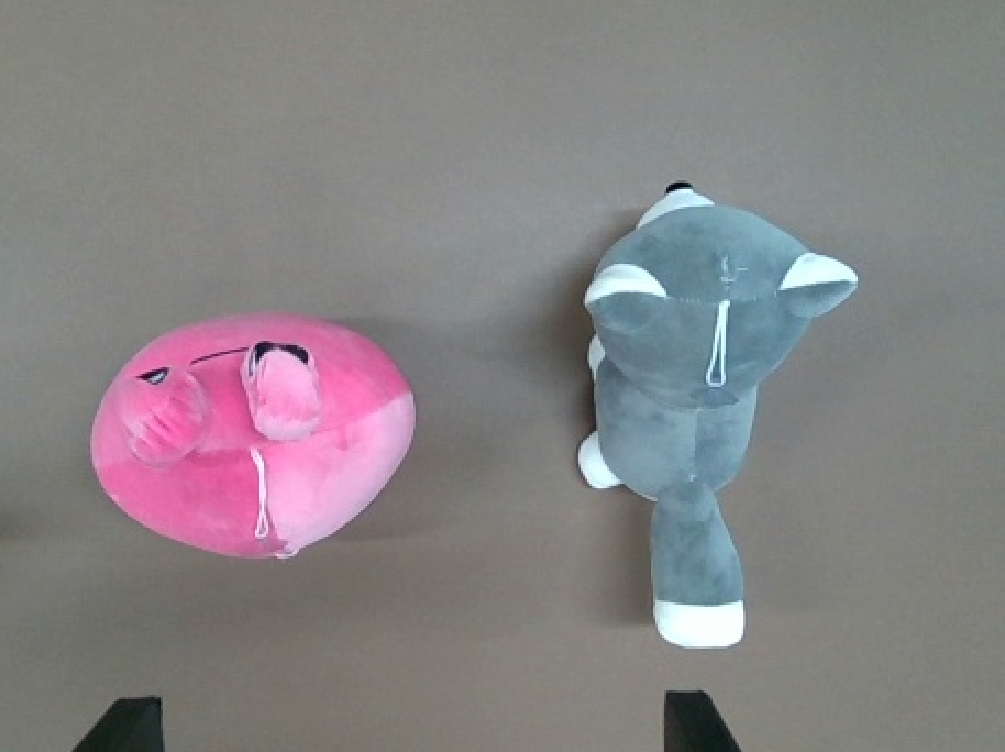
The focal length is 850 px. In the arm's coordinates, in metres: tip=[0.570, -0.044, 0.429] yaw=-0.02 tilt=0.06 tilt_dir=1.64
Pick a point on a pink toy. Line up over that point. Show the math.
Pink toy: pixel (249, 434)
Where the gripper would land: (454, 447)
Gap right in the image ≈ -0.104 m
Gap up in the image ≈ 0.027 m
Image right, in the arm's axes = (cos(yaw), sin(yaw)) = (cos(-0.02), sin(-0.02)) = (1.000, -0.020)
Image up, in the arm's axes = (-sin(yaw), cos(yaw)) = (0.020, 1.000)
Move = gap right * image right + gap up * image up = -0.104 * (1.000, -0.020) + 0.027 * (0.020, 1.000) = (-0.103, 0.029) m
Target = tip + move = (0.570, -0.044) + (-0.103, 0.029) = (0.467, -0.015) m
Distance to move = sqrt((-0.103)^2 + 0.029^2) = 0.107 m
Lined up before moving (within 0.02 m)? 0.107 >= 0.02, so no
